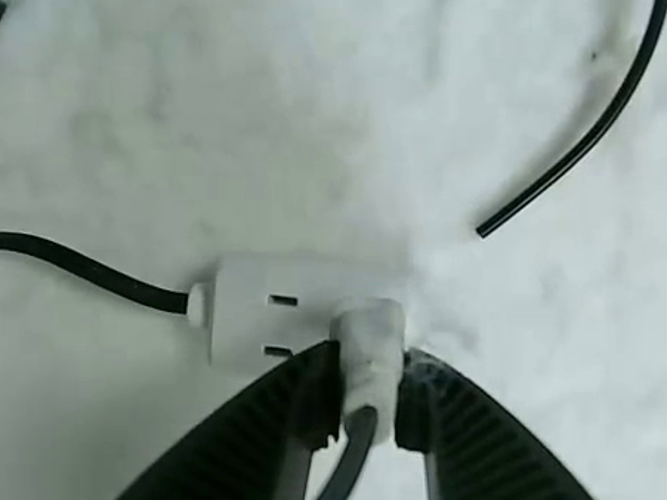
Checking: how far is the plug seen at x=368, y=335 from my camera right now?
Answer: Close to 0.130 m.
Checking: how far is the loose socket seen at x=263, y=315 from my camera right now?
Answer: Close to 0.164 m.
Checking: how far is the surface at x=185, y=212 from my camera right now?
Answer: Close to 0.173 m.
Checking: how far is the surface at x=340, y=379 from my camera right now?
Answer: Close to 0.129 m.
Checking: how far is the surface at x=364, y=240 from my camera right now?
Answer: Close to 0.166 m.
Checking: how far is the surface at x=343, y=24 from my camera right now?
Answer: Close to 0.164 m.
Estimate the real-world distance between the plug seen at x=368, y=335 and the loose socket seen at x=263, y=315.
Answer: Roughly 0.041 m in a straight line.
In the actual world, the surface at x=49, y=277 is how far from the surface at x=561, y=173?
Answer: Around 0.132 m.
